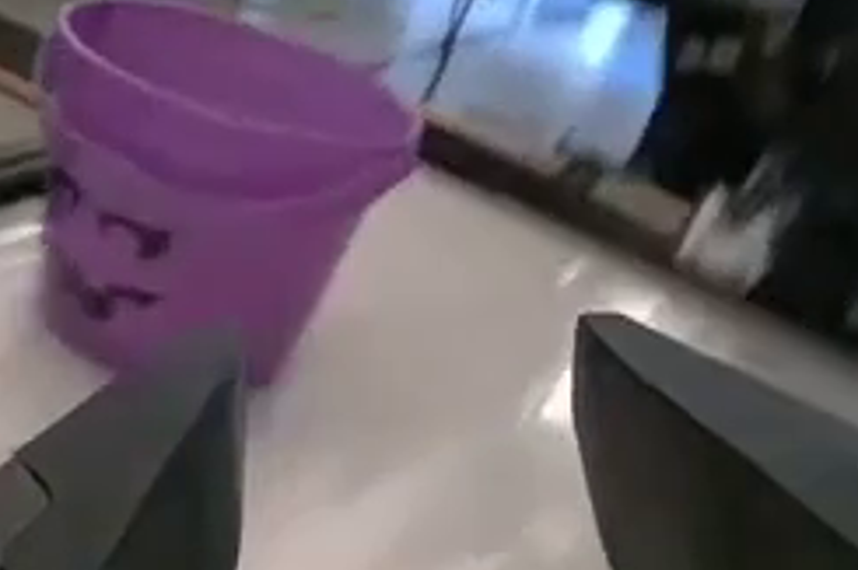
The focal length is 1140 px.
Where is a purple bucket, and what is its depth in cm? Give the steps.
Pixel: (222, 145)
Opposite edges: (44, 46), (387, 167)
Span in pixels = sqrt((387 - 44)^2 + (167 - 46)^2) = 364 px
Physical span ≈ 13.3 cm
Depth = focal length * physical span / span in pixels = 1140 * 13.3 / 364 = 41.7 cm
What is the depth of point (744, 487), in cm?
7.4
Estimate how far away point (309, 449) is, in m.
0.41
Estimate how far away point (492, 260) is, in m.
0.63
